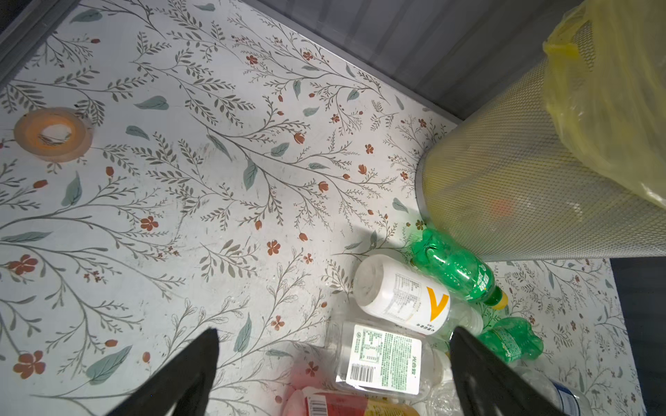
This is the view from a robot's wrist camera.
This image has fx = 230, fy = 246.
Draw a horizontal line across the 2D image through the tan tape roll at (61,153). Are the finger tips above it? no
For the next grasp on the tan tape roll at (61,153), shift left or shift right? left
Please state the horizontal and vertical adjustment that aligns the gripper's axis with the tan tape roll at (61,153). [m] left: 0.251 metres, then up: 0.033 metres
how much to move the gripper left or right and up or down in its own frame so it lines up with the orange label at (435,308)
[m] right: 0.121 metres, then down: 0.131 metres
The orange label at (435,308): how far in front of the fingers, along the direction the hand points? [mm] approximately 131 millimetres
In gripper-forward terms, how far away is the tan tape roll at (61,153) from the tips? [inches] approximately 6.2 inches
